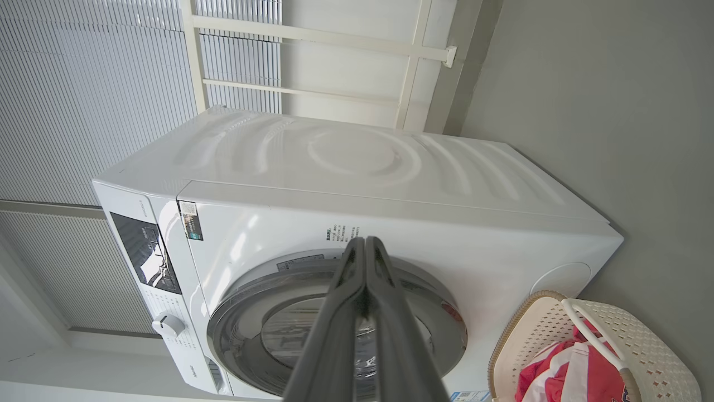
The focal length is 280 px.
lens-to-spot at column 337, row 73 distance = 115.6 cm.
depth at the white front-loading washer near column 363, row 162 = 53.3 cm.
the dark control panel near column 145, row 251 range from camera = 43.6 cm.
the spot at column 299, row 132 ↔ the dark control panel near column 145, row 251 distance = 37.4 cm.
Euclidean the spot at column 337, row 73–the dial near column 167, row 324 = 104.5 cm.
camera-to-spot at column 299, row 132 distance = 63.0 cm.
distance camera to the dial near column 167, row 324 = 52.1 cm.
viewer distance to the spot at column 502, row 376 = 54.5 cm.
